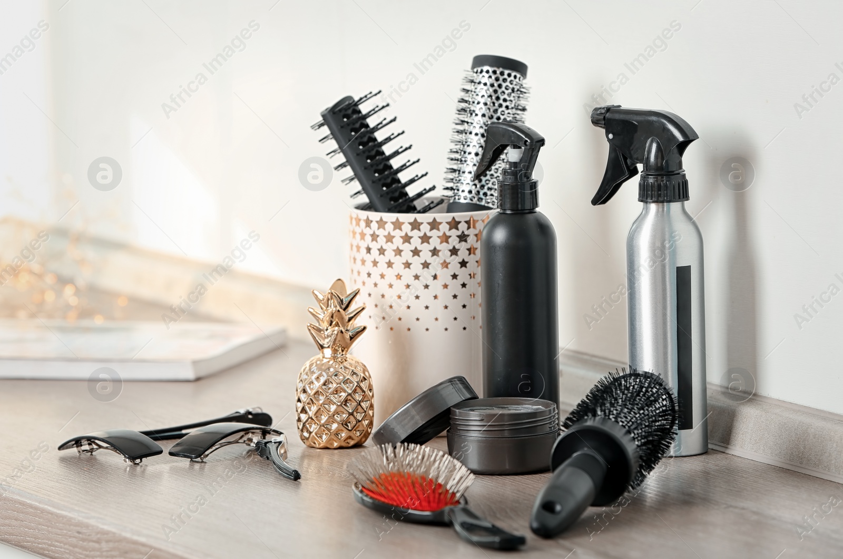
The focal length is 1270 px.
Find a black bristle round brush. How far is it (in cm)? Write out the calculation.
Location: (606, 448)
Edge pixels: (537, 533), (660, 377)
Size in pixels = sqrt((660 - 537)^2 + (533 - 377)^2) = 199 px
Real size: about 11.2 cm
Distance = focal length * real size / size in pixels = 1270 * 11.2 / 199 = 71.5 cm
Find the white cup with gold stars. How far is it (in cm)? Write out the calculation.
Location: (417, 300)
Edge pixels: (412, 397), (419, 215)
Size in pixels = sqrt((419 - 412)^2 + (397 - 215)^2) = 182 px
Real size: about 12.6 cm
Distance = focal length * real size / size in pixels = 1270 * 12.6 / 182 = 87.9 cm
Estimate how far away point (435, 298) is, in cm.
87.0
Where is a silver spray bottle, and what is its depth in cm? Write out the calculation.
Location: (662, 259)
Edge pixels: (636, 110), (692, 453)
Size in pixels = sqrt((692 - 636)^2 + (453 - 110)^2) = 348 px
Real size: about 21.9 cm
Distance = focal length * real size / size in pixels = 1270 * 21.9 / 348 = 79.9 cm
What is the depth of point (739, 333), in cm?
82.8
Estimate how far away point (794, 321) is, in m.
0.796
